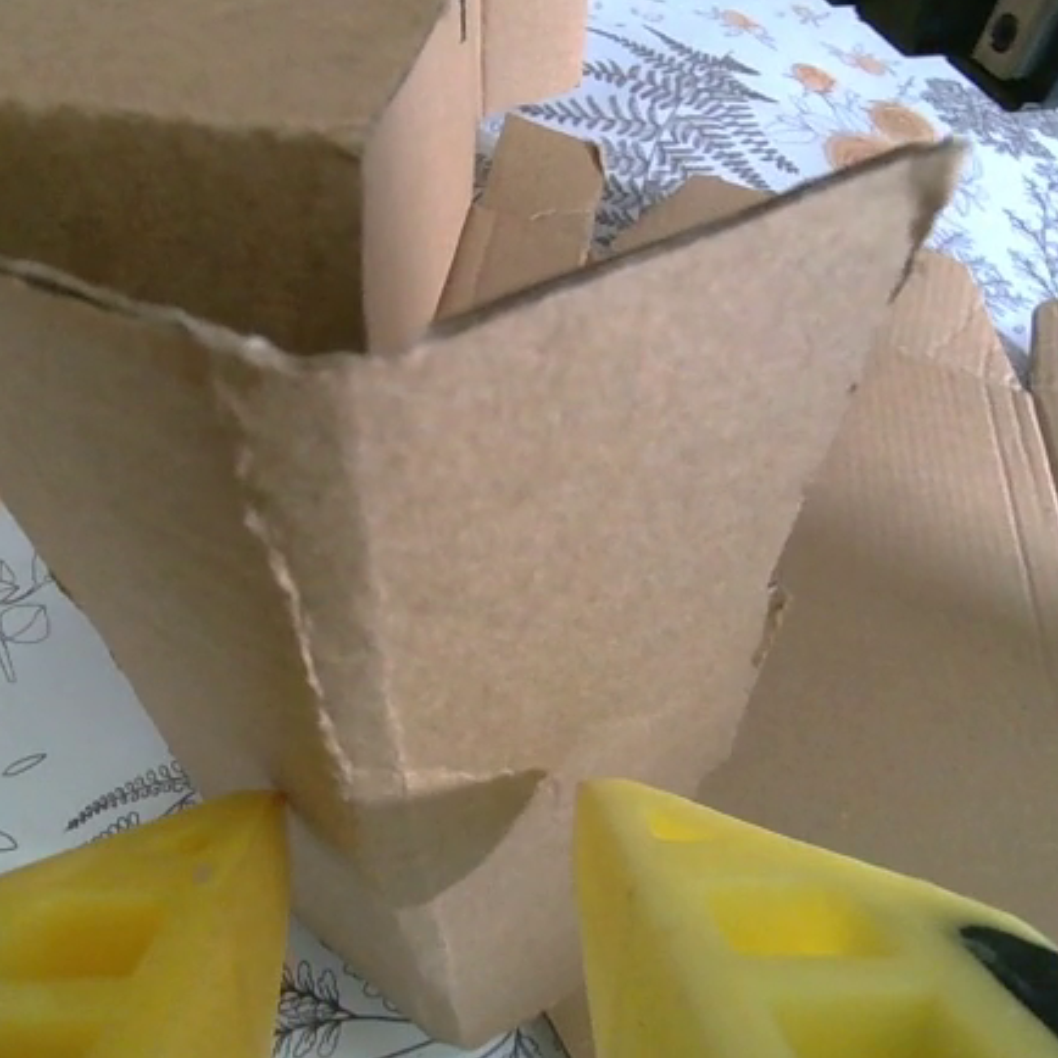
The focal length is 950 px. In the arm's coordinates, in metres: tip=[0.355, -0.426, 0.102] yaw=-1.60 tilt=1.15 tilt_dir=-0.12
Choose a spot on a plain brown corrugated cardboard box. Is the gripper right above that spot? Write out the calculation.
Plain brown corrugated cardboard box: pixel (969, 720)
Where the gripper would land: (433, 831)
Offset right in the picture ≈ 0.140 m
Offset up in the picture ≈ 0.060 m
Picture right, in the arm's axes = (cos(yaw), sin(yaw)) = (cos(-1.60), sin(-1.60)) = (-0.029, -1.000)
Picture up, in the arm's axes = (-sin(yaw), cos(yaw)) = (1.000, -0.029)
Move = offset right · picture right + offset up · picture up = 0.140 · (-0.029, -1.000) + 0.060 · (1.000, -0.029) = (0.056, -0.142) m
New position = tip + move = (0.355, -0.426) + (0.056, -0.142) = (0.411, -0.568) m
Distance to move = √(0.056² + (-0.142)²) = 0.153 m
Lined up (within 0.02 m)? 0.153 ≥ 0.02, so no
